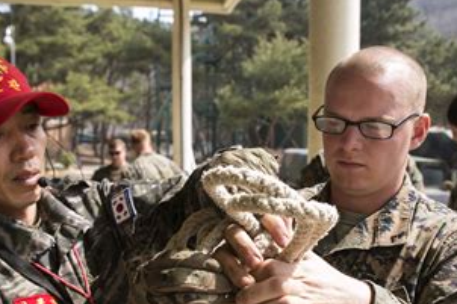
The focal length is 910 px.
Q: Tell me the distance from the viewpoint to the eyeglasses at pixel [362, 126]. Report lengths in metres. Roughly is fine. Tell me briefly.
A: The camera is 1.4 meters from the eyeglasses at pixel [362, 126].
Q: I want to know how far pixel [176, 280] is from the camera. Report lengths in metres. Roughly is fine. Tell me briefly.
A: About 1.0 meters from the camera.
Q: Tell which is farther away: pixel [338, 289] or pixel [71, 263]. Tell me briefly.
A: Pixel [71, 263] is the more distant one.
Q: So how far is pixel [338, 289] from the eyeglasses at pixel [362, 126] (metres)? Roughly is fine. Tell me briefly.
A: Straight line: 0.4 meters.
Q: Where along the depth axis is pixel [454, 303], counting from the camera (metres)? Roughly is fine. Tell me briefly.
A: It's roughly 1.3 meters from the lens.
